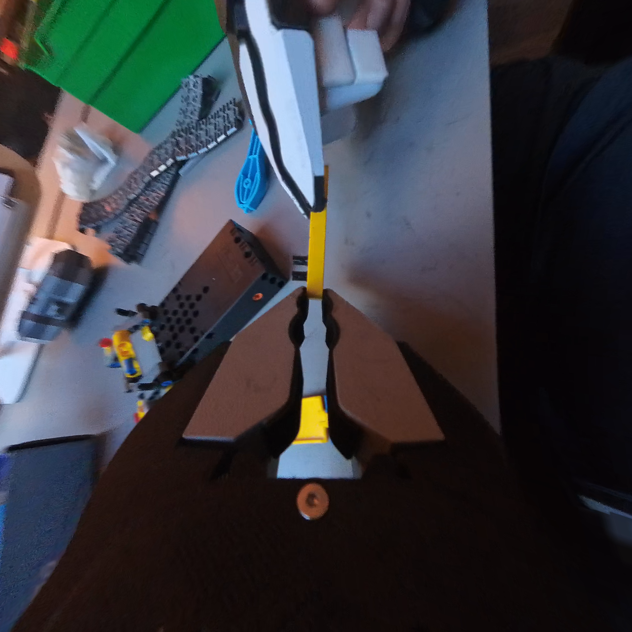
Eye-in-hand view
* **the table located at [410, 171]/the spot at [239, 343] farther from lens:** the table located at [410, 171]
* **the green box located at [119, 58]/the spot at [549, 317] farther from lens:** the green box located at [119, 58]
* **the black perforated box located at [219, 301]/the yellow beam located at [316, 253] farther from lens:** the black perforated box
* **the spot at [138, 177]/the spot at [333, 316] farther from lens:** the spot at [138, 177]
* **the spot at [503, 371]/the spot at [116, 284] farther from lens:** the spot at [116, 284]
